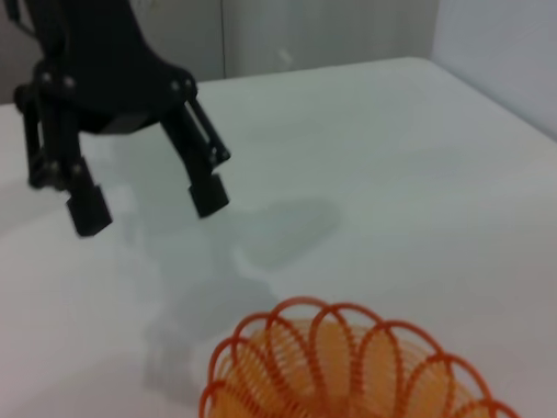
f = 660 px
What's the additional depth of pixel (115, 158) compared with pixel (513, 248) (centimetres)?
8.3 centimeters
Which is nearer to the camera, would you say: the basket @ (353, 371) or pixel (46, 109)?
Pixel (46, 109)
Give me the range from the camera to pixel (168, 374). Give it in centimetres.
38.2 centimeters
how far away is pixel (382, 94) from the camera in this shot
Give it in centimetres.
71.0 centimeters
Is pixel (455, 139) out past 50 centimeters from the camera?
Yes
How far is pixel (168, 374) from the basket @ (353, 371) (centimetres)?
10.9 centimeters
Is pixel (499, 171) less than 30 centimeters from the camera?
No
If you stretched a string from pixel (455, 139) straight to pixel (115, 158), how long would it be (centimetres)?
31.6 centimeters
